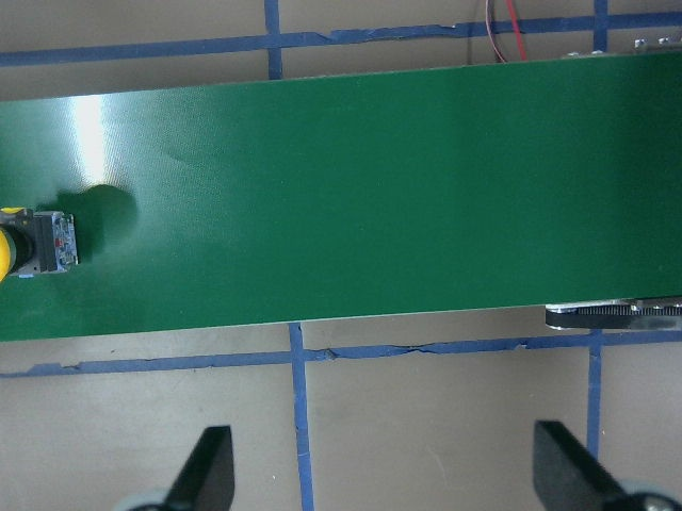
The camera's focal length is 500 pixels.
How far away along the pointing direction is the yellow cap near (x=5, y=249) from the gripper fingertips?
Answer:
4.1 in
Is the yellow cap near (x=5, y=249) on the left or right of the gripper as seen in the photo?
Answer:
left
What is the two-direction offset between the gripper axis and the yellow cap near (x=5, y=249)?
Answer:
left: 7.5 in and up: 1.9 in
